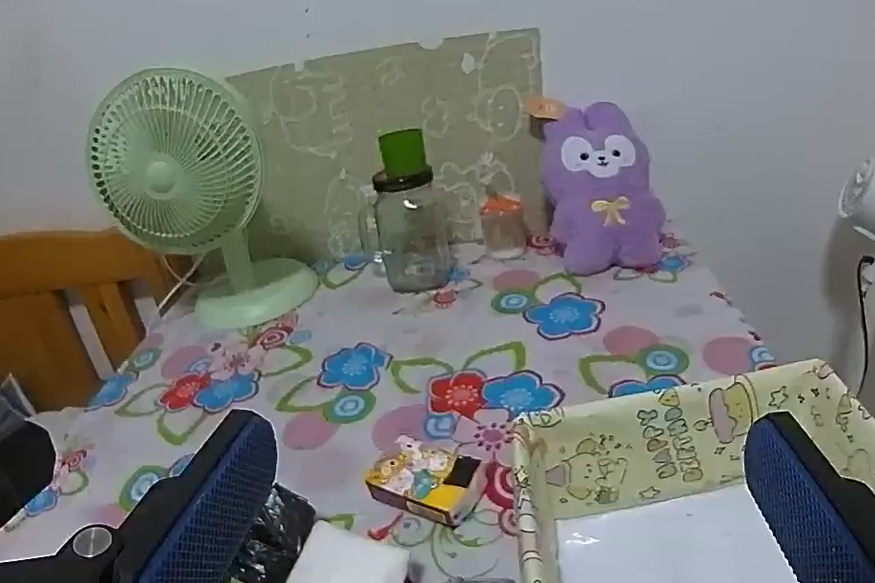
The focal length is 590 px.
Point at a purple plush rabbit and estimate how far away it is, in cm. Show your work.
Pixel: (596, 164)
Opposite edges: (550, 197), (648, 180)
Span in pixels = √((648 - 550)² + (197 - 180)²) = 99 px
True span ≈ 12.0 cm
Depth = focal length · true span / span in pixels = 590 · 12.0 / 99 = 71.5 cm
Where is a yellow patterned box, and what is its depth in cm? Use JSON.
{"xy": [600, 456], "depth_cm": 32.5}
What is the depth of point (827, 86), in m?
0.760
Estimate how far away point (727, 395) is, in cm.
32.0
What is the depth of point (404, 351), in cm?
57.7
